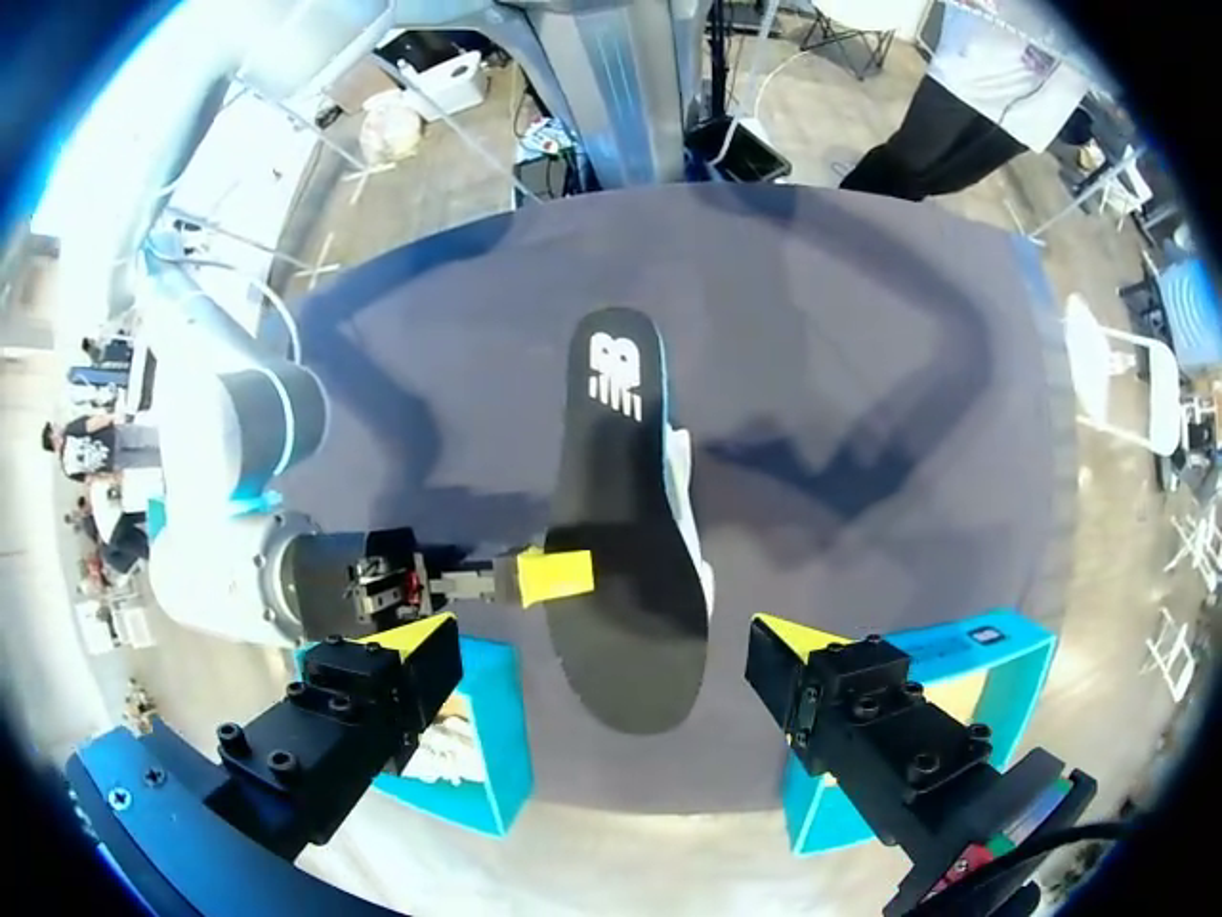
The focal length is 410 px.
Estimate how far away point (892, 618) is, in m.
0.42
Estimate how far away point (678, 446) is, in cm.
46.3
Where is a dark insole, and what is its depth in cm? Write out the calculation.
Pixel: (631, 640)
Edge pixels: (546, 535), (671, 514)
Apparent size = √((671 − 546)² + (535 − 514)²) = 127 px
True size ≈ 6.7 cm
Distance = focal length × true size / apparent size = 410 × 6.7 / 127 = 21.6 cm
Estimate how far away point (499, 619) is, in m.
0.53
